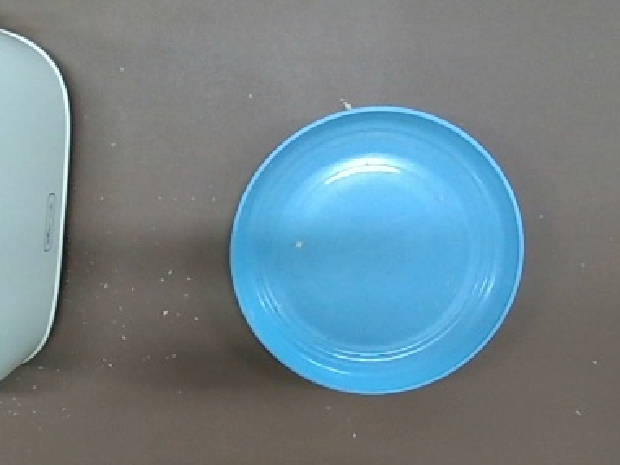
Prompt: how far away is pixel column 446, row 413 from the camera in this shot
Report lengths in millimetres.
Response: Looks like 478 mm.

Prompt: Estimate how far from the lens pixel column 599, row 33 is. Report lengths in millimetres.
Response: 445 mm, roughly.

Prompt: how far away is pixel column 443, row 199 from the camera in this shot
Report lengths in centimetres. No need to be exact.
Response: Estimated at 44 cm.

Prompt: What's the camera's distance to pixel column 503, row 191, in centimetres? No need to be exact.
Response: I'd say 43 cm.

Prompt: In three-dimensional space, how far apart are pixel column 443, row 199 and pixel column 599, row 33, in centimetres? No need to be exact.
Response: I'd say 15 cm.

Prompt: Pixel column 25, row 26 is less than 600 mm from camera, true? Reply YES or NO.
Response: YES.

